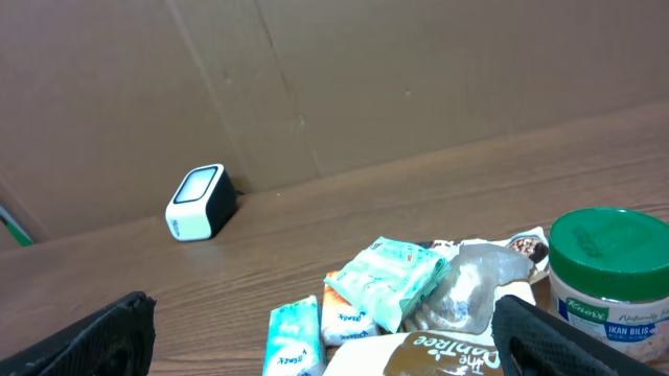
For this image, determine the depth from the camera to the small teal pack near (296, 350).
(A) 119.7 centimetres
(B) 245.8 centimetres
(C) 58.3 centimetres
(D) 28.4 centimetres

D

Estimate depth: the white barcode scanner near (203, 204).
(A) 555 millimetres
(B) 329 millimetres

A

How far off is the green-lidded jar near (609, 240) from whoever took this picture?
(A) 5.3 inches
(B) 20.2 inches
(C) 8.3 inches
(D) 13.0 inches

C

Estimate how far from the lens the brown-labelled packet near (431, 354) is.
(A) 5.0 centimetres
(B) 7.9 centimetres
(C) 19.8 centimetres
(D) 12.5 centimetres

C

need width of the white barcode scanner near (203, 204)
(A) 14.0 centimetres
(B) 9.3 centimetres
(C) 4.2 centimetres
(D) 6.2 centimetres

A

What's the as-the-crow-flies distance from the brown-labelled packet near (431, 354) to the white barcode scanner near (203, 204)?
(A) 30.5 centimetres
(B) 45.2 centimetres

B

